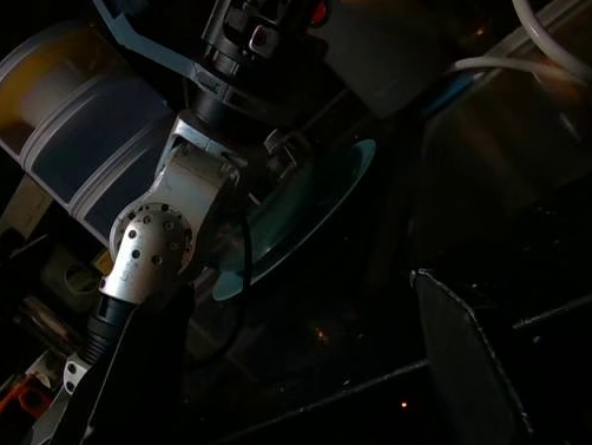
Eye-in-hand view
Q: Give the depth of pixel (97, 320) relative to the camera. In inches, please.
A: ~11.0 in
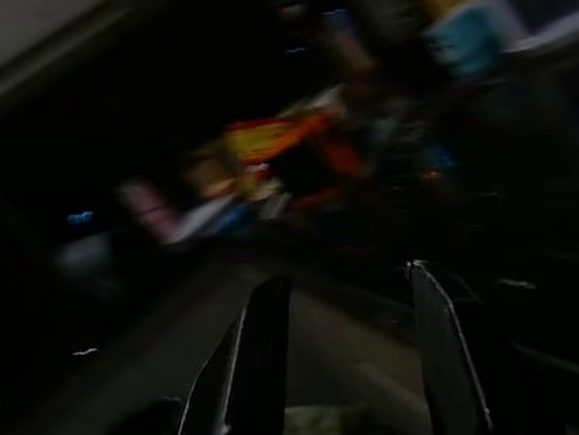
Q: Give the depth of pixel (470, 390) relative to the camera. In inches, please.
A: ~2.8 in
